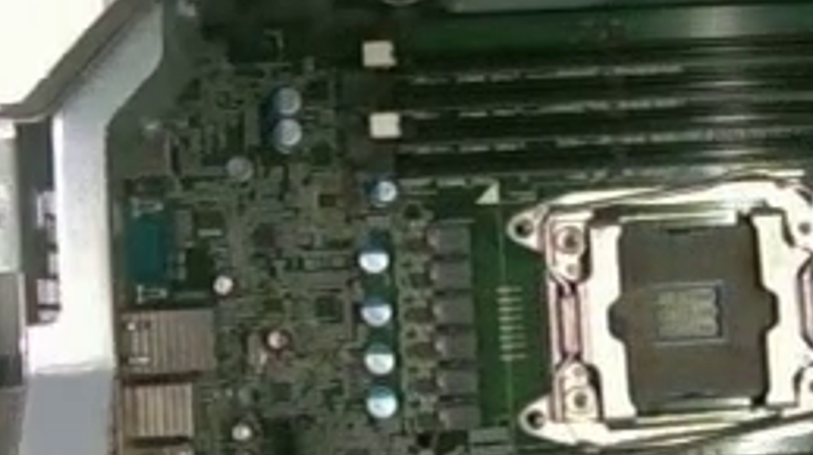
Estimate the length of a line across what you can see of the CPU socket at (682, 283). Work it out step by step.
Actual size ≈ 7.4 cm
Edge pixels: (676, 191), (693, 444)
Size in the image = √((693 − 676)² + (444 − 191)²) = 254 px
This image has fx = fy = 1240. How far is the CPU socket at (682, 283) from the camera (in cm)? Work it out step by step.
Depth = focal length × actual size ÷ size in the image = 1240 × 7.4 ÷ 254 = 36.1 cm
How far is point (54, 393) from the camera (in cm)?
22.1
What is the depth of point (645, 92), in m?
0.36
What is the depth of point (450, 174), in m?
0.36
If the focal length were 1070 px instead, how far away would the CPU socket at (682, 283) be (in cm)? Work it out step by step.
Depth = focal length × actual size ÷ size in the image = 1070 × 7.4 ÷ 254 = 31.2 cm
